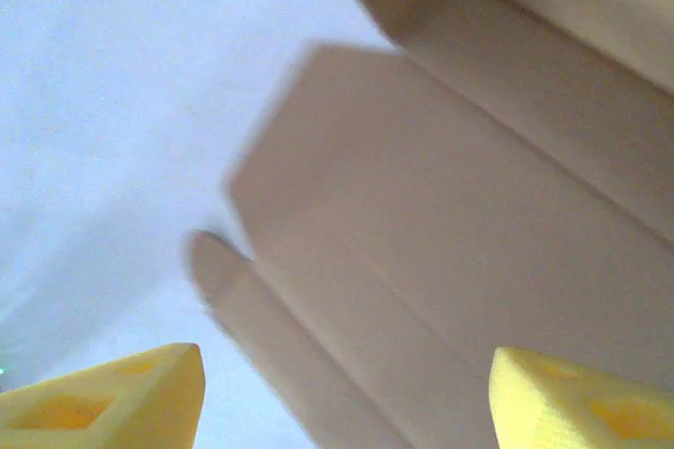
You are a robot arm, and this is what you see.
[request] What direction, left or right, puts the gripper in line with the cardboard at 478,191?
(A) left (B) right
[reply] (B)
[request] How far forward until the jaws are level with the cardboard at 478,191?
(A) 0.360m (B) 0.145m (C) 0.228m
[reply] (B)
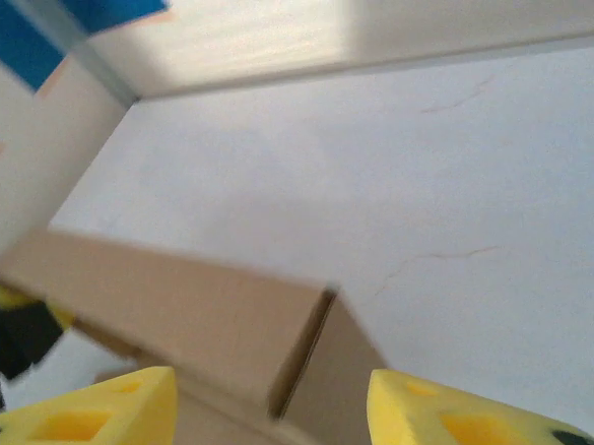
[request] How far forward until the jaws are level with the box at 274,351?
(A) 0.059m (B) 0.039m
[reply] (B)
